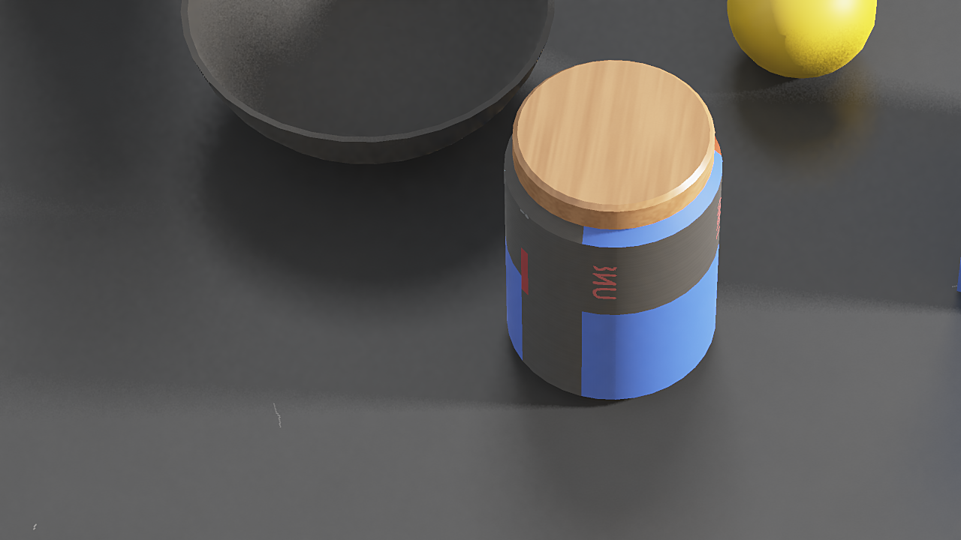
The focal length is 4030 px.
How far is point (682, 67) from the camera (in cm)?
182.0
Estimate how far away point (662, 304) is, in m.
1.651
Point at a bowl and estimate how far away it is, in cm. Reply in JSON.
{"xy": [366, 69], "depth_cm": 181.7}
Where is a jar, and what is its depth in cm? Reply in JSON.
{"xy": [612, 229], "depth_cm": 161.5}
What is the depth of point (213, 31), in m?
1.795
